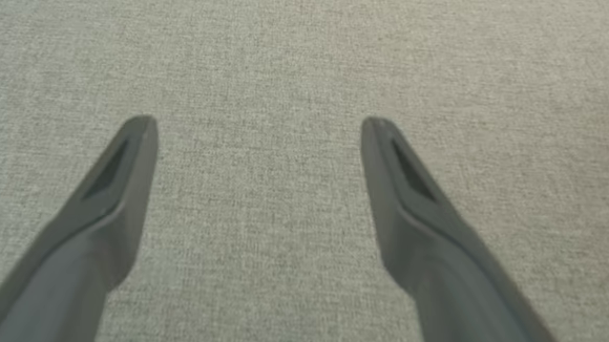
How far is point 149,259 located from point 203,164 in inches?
1.58

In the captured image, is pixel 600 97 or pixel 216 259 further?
pixel 600 97

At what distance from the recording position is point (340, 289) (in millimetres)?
166

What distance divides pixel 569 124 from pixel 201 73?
0.154m

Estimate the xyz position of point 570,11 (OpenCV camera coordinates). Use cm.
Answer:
(14.1, -8.5, 28.1)

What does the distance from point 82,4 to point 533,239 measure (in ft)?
0.717

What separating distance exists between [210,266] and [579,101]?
0.568 ft

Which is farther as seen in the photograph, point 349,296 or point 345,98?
point 345,98

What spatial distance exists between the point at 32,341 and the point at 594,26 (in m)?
0.295

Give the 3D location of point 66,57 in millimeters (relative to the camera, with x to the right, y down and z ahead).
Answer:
(-103, -49, 212)

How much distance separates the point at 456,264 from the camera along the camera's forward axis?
8.0 cm

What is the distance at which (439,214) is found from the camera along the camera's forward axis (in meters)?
0.086

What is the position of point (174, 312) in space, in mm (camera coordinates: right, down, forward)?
(-38, 41, 154)

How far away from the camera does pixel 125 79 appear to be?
207 millimetres

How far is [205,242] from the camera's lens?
168mm

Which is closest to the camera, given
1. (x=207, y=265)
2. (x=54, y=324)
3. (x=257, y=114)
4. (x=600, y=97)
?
(x=54, y=324)

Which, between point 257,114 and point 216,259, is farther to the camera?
point 257,114

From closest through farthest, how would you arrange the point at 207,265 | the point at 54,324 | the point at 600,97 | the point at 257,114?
the point at 54,324
the point at 207,265
the point at 257,114
the point at 600,97

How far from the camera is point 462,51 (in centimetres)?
24.5

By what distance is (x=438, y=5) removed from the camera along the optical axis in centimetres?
26.9

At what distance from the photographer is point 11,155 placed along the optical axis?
0.177 metres

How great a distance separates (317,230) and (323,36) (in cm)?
10.5

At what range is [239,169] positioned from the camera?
186 millimetres
